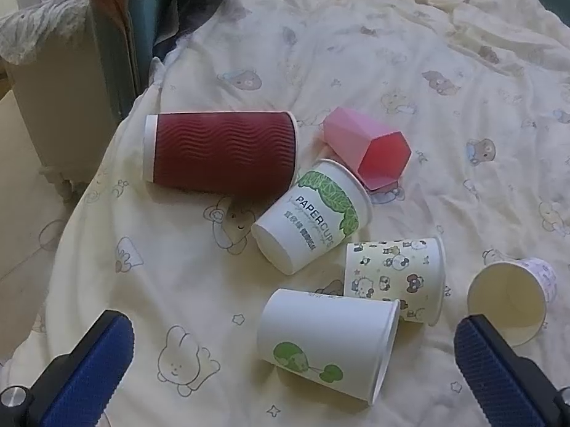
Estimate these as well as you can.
Operator: Starting from the middle of the photo, should the arm slide right or left to avoid the yellow cartoon cup at 396,271?
Robot: Left
Operator: Turning the image 90 degrees counterclockwise, in which half would the yellow cartoon cup at 396,271 land, top or bottom?
Robot: Top
Operator: Moving the pink faceted cup at 371,148 which way, left or right, would make it less off-centre in the picture?
Robot: Left
Operator: A lid slides in horizontally and hides the pink faceted cup at 371,148 only after hiding the dark red ribbed cup at 220,151. From which side of the image does it enter: left or right?
Robot: Left
